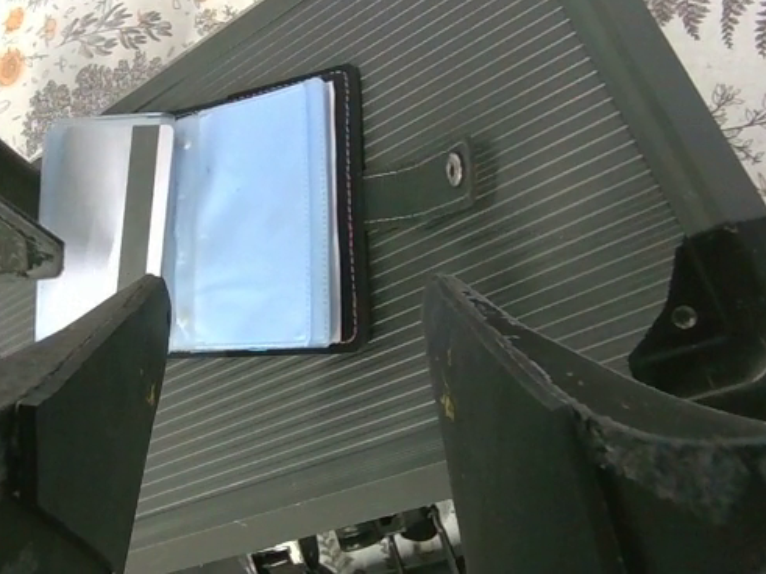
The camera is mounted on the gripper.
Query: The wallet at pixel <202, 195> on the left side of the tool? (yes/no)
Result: yes
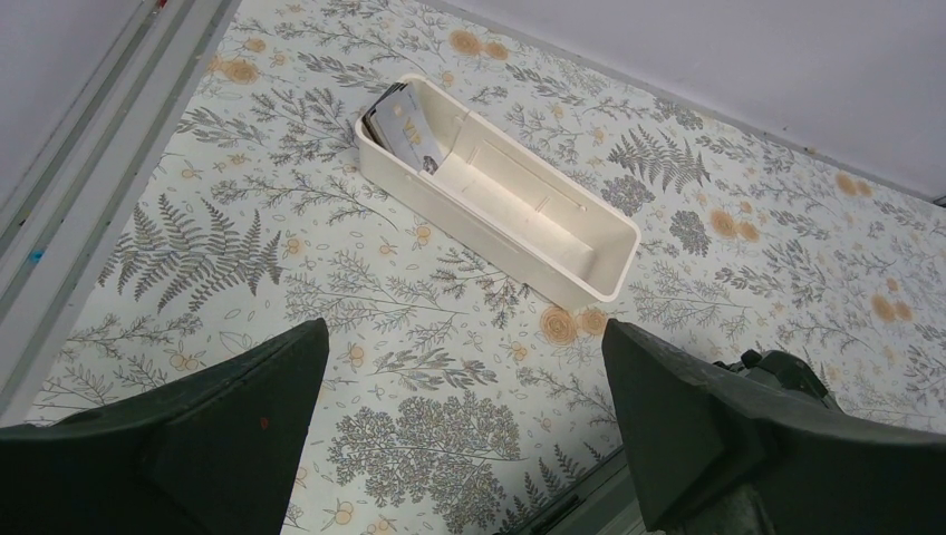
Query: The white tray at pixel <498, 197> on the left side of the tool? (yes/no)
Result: no
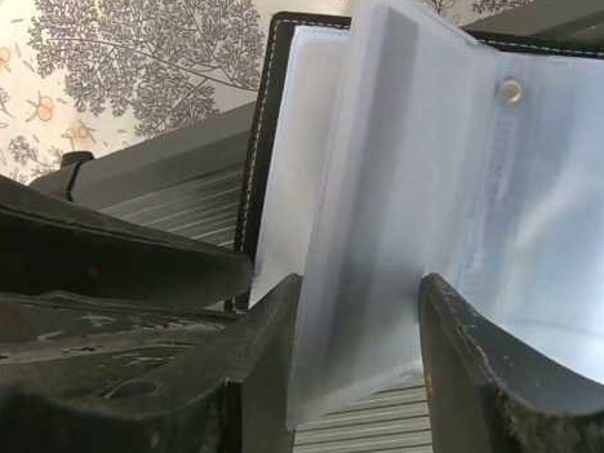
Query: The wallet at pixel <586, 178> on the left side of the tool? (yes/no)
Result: no
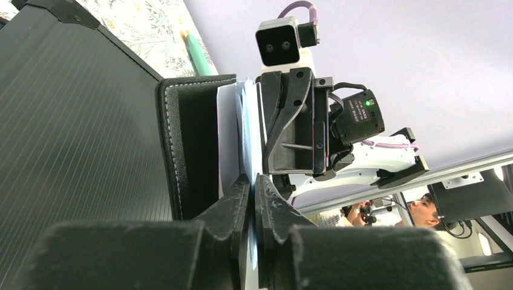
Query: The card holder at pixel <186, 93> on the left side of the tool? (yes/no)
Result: yes
